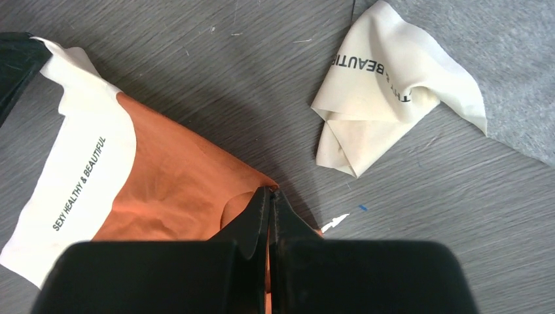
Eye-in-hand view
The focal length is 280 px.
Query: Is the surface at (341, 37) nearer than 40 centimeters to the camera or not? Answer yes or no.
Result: yes
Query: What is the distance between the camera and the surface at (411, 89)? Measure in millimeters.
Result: approximately 171 millimeters
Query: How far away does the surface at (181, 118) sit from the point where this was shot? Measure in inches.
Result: approximately 9.0 inches
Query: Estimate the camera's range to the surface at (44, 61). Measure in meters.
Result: approximately 0.188 meters
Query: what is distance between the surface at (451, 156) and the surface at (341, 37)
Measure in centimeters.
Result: approximately 11.9 centimeters
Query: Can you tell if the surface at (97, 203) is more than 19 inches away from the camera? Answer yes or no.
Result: no
